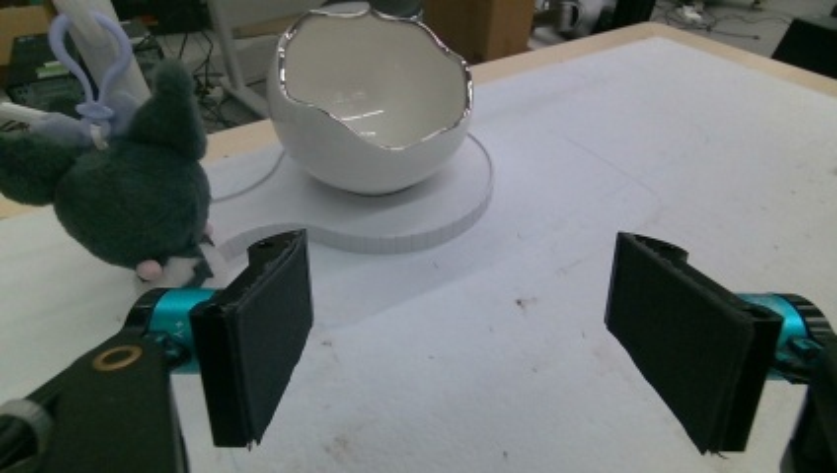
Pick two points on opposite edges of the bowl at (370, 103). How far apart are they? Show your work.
Actual span ≈ 12.7 cm
Edge pixels: (269, 68), (466, 131)
Apparent span = √((466 − 269)² + (131 − 68)²) = 207 px
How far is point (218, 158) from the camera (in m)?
0.371
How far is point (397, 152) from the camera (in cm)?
25.1
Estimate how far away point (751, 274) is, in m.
0.275
